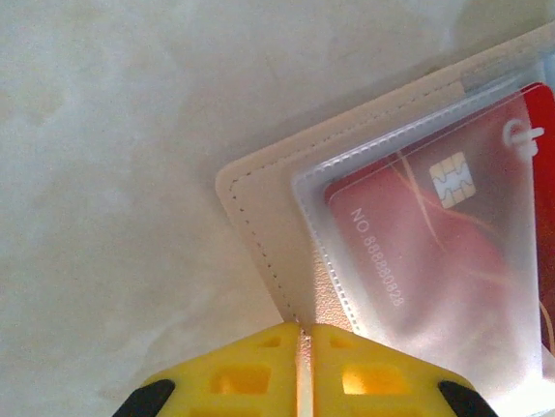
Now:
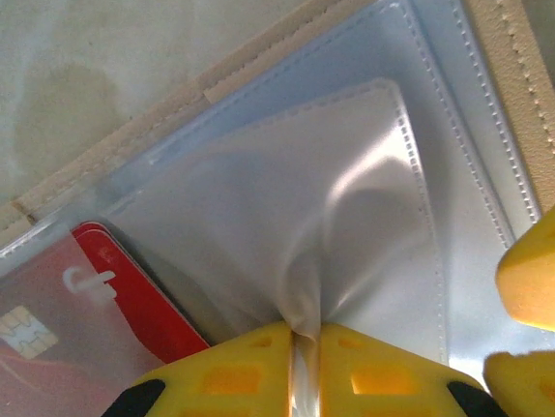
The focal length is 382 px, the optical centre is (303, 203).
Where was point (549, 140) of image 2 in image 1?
out of view
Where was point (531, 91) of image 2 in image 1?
out of view
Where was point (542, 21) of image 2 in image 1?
out of view
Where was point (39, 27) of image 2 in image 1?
out of view
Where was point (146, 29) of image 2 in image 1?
out of view
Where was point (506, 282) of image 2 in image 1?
moved
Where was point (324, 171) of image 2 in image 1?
out of view
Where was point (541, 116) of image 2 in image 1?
out of view
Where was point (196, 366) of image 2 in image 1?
on the gripper
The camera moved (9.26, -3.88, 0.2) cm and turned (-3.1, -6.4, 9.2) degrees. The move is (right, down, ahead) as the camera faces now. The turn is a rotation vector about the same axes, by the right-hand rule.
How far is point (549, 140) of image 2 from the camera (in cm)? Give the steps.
Match in image 1: out of view, so can't triangulate
Estimated depth ≈ 8.3 cm
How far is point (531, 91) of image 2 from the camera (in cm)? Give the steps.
Match in image 1: out of view, so can't triangulate
Estimated depth ≈ 8.0 cm
